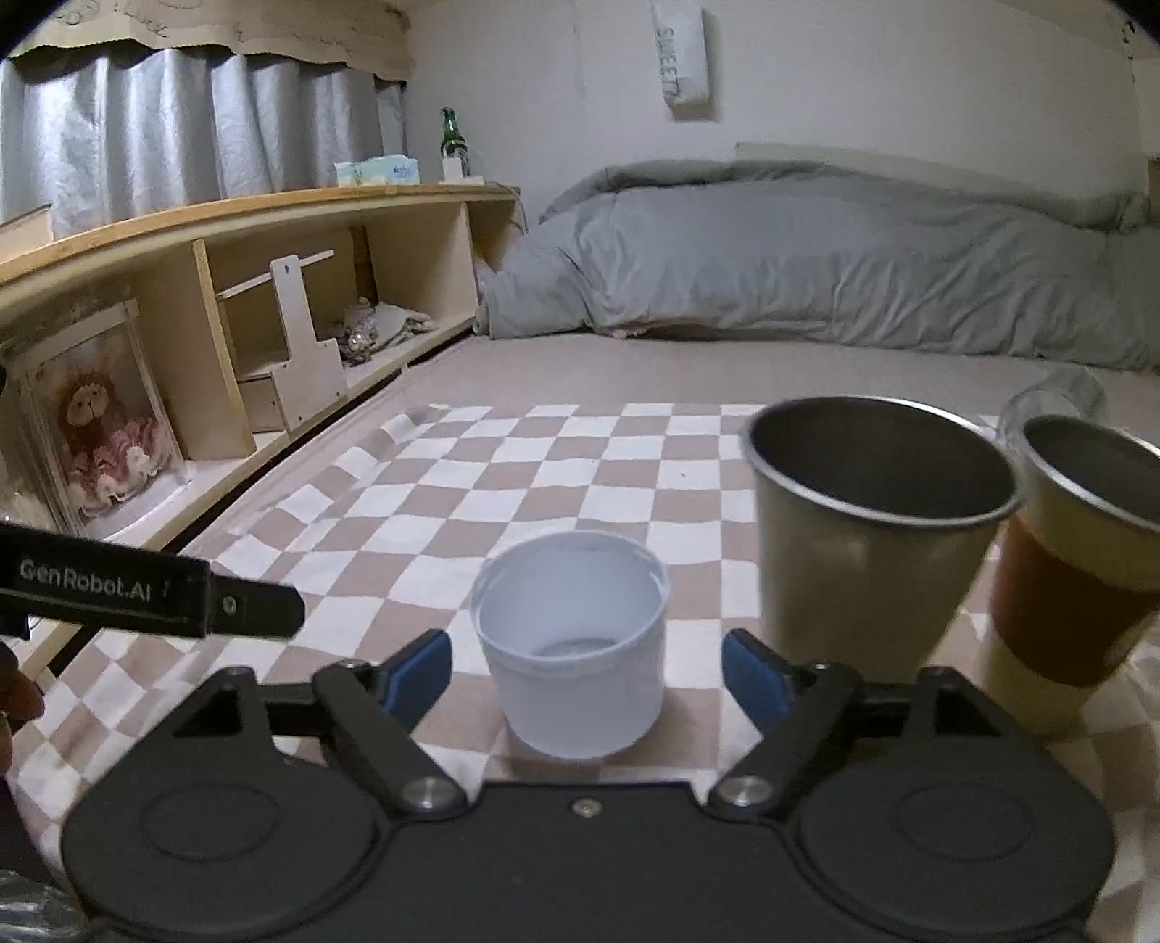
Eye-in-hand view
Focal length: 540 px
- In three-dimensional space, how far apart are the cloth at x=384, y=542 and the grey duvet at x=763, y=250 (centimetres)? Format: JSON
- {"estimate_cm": 89.2}
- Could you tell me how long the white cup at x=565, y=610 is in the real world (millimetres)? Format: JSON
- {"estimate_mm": 83}
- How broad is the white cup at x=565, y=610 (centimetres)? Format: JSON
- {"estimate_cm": 5.7}
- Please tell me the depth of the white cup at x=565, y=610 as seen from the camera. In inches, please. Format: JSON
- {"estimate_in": 8.1}
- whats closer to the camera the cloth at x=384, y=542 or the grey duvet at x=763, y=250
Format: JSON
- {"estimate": "cloth"}
